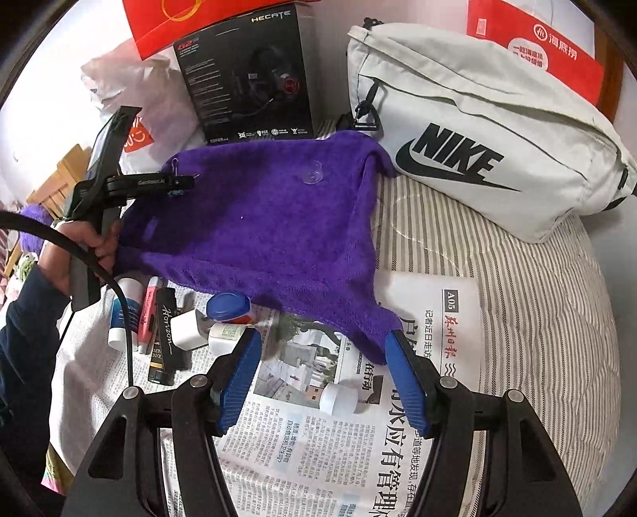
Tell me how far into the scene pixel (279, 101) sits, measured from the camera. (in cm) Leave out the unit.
30.3
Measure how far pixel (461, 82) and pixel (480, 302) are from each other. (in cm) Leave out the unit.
23.0
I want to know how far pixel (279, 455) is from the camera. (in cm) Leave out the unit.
13.7
